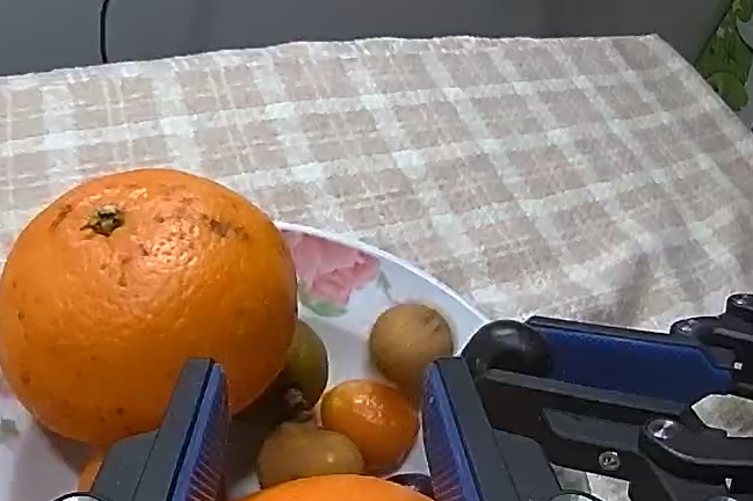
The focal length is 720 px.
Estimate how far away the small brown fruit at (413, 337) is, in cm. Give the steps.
Physical size ≈ 2.5 cm
Endpoints: (384, 378), (435, 308)
Size in the image = √((435 − 384)² + (378 − 308)²) = 87 px
Depth = focal length × physical size ÷ size in the image = 720 × 2.5 ÷ 87 = 20.7 cm
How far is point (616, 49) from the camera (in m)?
0.439
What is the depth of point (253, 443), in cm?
18.6
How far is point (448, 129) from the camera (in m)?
0.336
